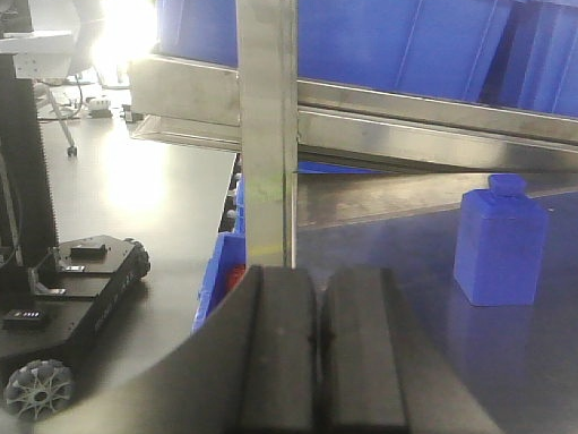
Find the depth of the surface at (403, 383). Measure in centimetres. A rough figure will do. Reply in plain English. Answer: Along the camera's viewing axis, the surface at (403, 383) is 8 cm out.
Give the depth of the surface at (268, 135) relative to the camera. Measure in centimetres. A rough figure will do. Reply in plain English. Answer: Looking through the camera, the surface at (268, 135) is about 62 cm away.
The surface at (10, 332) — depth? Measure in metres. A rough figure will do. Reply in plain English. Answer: From the lens, the surface at (10, 332) is about 1.46 m away.
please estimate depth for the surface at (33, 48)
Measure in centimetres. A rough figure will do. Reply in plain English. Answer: In camera coordinates, the surface at (33, 48) has a depth of 119 cm.
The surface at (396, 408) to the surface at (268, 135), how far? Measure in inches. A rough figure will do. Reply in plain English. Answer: The real-world distance between the surface at (396, 408) and the surface at (268, 135) is approximately 22 in.
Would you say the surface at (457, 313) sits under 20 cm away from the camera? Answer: nope
